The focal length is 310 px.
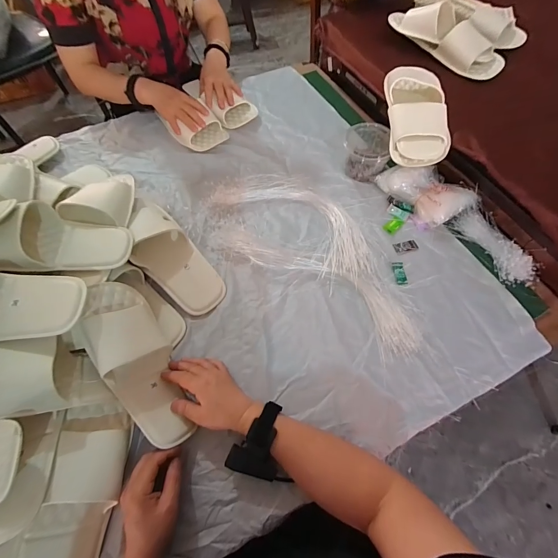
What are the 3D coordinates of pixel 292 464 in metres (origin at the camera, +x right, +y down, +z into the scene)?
(0.018, 0.250, 0.412)

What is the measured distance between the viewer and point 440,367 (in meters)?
0.505

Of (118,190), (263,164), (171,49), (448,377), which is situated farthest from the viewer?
(171,49)

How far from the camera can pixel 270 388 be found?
49.1cm

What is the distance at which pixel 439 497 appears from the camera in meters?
0.975

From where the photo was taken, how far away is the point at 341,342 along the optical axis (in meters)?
0.530

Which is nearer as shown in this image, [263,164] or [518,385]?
[263,164]

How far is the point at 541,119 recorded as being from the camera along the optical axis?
0.693m

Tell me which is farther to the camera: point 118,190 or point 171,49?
point 171,49

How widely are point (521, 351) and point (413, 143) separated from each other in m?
0.425

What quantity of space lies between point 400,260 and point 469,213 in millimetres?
183

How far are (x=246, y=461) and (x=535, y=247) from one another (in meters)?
0.634

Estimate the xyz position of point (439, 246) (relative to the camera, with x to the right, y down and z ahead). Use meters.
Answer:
(0.323, -0.066, 0.615)

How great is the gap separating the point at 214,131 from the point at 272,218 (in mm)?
311

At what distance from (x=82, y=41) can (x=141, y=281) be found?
25.83 inches

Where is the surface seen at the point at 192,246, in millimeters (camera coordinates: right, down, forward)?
(-170, -63, 602)

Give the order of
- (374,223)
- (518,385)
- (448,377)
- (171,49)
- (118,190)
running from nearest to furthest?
(448,377)
(118,190)
(374,223)
(171,49)
(518,385)

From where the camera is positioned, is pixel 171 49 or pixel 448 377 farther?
pixel 171 49

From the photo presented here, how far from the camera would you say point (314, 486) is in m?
0.407

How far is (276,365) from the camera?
1.681 ft

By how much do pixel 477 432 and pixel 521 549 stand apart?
0.312 metres

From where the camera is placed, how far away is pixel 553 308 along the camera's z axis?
0.550 meters

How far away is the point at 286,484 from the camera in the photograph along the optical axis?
0.443 metres
